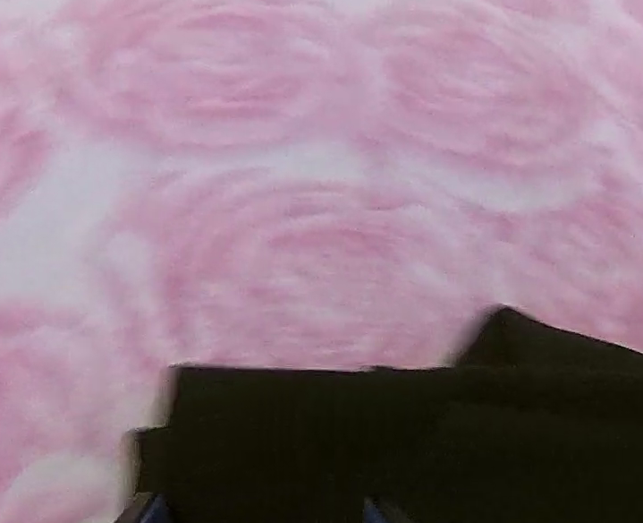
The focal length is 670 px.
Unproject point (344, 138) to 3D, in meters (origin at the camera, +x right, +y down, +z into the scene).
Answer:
(0.009, -0.048, 0.257)

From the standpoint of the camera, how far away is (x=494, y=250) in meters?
0.237

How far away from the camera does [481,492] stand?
166mm

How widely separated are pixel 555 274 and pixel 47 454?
0.184 m

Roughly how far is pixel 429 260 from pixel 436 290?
0.012 m

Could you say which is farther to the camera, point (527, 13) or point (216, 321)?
point (527, 13)

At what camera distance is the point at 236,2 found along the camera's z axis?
11.62 inches

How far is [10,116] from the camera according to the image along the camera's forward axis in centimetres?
24.8

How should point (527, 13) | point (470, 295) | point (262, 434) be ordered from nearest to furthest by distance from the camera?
1. point (262, 434)
2. point (470, 295)
3. point (527, 13)

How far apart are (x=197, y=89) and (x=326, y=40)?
0.063m

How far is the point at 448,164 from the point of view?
0.255 meters

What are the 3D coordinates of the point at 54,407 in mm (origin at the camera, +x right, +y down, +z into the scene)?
(-82, 43, 191)

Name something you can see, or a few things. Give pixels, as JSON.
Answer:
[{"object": "garment", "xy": [590, 455]}]

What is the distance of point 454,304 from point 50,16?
22.3 centimetres

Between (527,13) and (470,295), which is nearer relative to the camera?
(470,295)

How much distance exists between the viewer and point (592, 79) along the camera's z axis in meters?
0.296

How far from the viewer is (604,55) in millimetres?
308

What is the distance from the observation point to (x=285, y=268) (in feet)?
0.736
